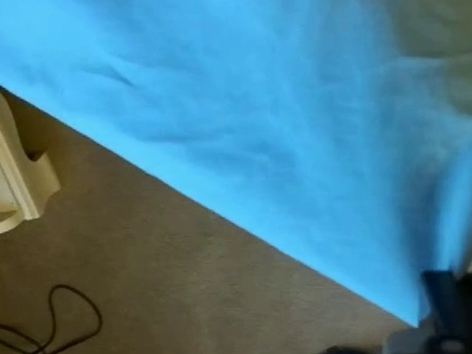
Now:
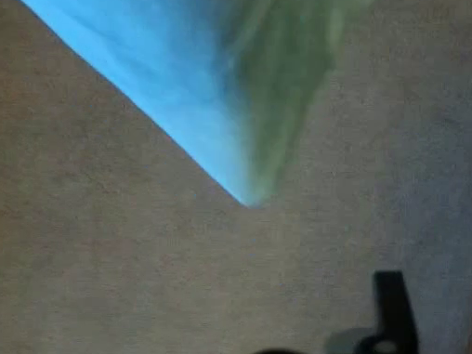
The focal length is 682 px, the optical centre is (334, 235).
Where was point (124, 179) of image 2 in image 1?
hidden
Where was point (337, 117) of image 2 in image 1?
out of view
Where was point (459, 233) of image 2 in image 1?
out of view
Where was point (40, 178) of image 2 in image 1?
hidden
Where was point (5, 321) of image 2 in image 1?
[259, 287]
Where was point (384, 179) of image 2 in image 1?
out of view
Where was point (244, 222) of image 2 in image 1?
hidden
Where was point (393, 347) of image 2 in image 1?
on the gripper
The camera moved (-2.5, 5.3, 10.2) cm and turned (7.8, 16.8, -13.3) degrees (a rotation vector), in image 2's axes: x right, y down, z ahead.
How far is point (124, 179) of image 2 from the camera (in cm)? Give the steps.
Match in image 1: hidden, so can't triangulate
Depth by eye ≈ 104.1 cm
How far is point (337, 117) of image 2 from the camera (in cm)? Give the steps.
Match in image 1: out of view, so can't triangulate
Depth by eye ≈ 106.6 cm
